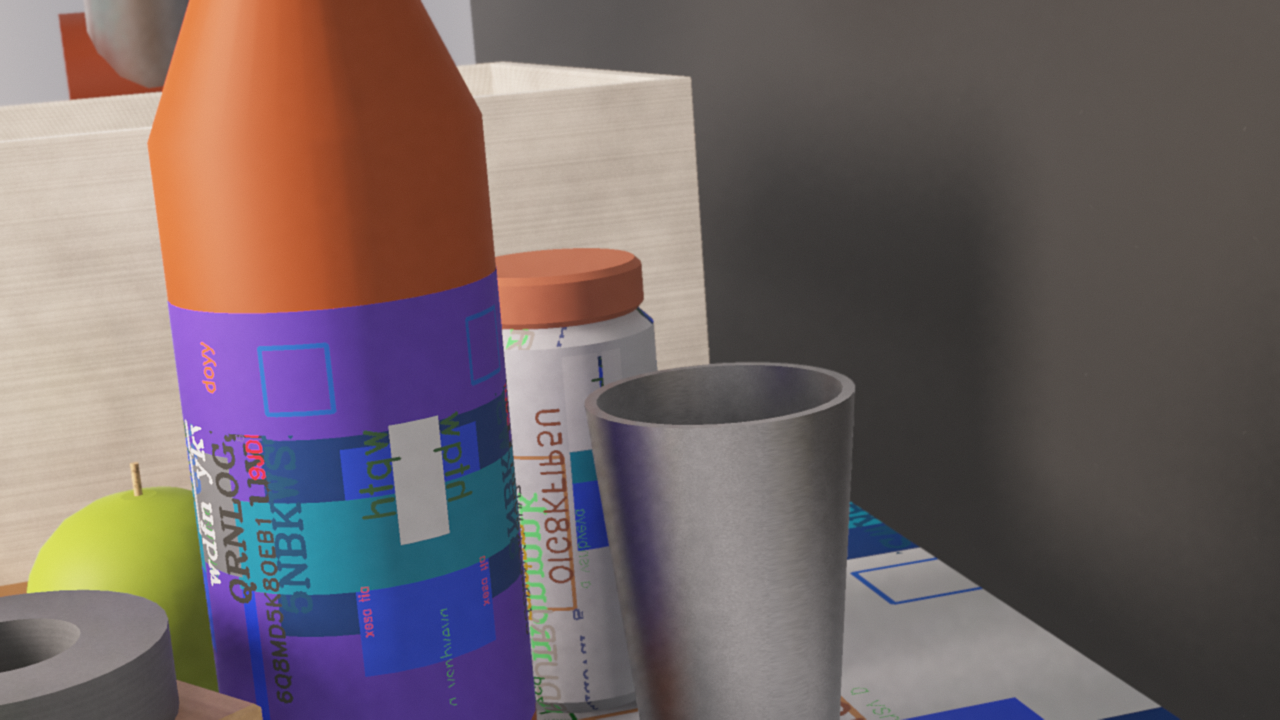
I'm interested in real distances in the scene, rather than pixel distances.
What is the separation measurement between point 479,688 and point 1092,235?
0.484 metres

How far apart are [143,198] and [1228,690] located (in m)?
0.489

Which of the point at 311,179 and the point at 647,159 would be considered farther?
the point at 647,159

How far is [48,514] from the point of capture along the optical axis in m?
0.687

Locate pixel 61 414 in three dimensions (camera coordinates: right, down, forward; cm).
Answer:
(-22.4, 2.1, 68.2)

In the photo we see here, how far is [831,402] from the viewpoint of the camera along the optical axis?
1.381 feet

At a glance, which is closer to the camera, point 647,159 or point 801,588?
point 801,588

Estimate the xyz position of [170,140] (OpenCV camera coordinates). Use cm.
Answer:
(-10.1, -4.7, 38.0)

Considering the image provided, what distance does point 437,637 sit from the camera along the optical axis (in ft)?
1.305

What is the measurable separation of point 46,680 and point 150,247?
0.362 meters

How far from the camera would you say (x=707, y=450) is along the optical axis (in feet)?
1.338

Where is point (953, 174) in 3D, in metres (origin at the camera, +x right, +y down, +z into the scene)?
(0.166, -0.098, 0.931)

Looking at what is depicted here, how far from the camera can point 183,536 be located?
0.525 m

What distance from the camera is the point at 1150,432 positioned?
77.7 cm

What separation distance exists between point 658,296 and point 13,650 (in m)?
0.412

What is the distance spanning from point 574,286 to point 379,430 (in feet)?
0.415

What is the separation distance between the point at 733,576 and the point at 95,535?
0.698ft

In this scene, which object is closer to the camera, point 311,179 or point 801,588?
point 311,179

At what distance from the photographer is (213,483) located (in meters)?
0.396

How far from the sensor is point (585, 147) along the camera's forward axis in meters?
0.734

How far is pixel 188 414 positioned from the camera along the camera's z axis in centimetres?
40.0

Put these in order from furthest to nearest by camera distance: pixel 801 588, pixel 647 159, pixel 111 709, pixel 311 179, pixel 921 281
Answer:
pixel 921 281, pixel 647 159, pixel 801 588, pixel 311 179, pixel 111 709

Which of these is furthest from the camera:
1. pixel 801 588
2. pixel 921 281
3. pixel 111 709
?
pixel 921 281
